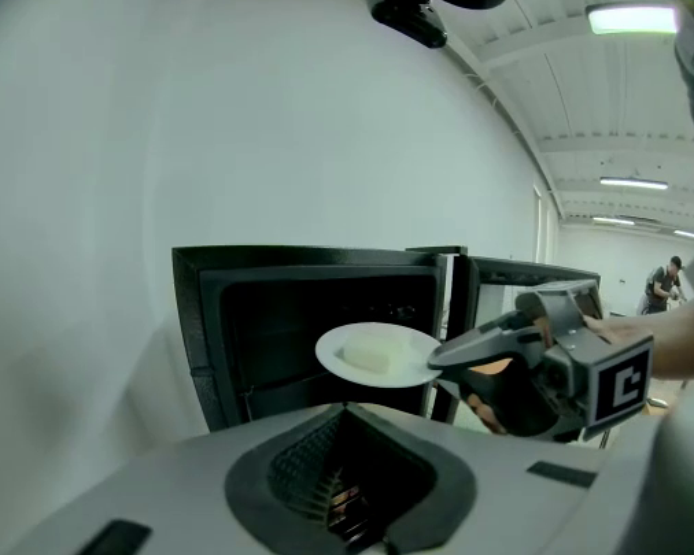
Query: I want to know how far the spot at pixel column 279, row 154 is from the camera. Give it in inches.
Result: Approximately 25.0in
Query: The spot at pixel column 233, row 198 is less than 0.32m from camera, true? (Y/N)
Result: N
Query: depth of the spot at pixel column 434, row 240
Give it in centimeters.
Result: Approximately 105.5cm
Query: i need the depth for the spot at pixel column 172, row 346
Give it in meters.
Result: Approximately 0.512m
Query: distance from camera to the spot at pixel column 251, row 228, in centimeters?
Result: Approximately 62.1cm
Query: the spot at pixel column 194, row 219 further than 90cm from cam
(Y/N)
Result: N
